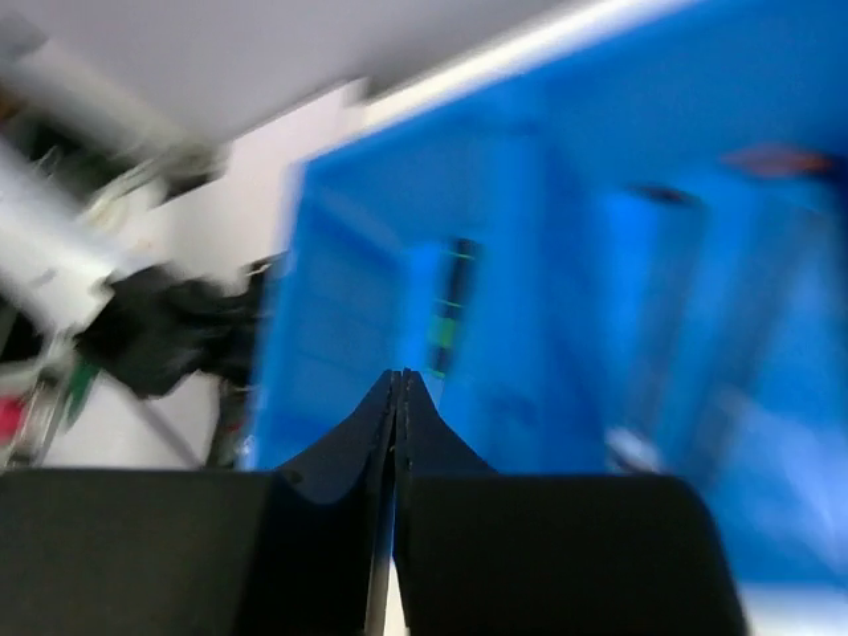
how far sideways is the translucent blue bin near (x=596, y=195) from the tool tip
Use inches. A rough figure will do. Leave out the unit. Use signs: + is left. -4
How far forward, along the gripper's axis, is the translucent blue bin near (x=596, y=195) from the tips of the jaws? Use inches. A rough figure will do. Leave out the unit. 7
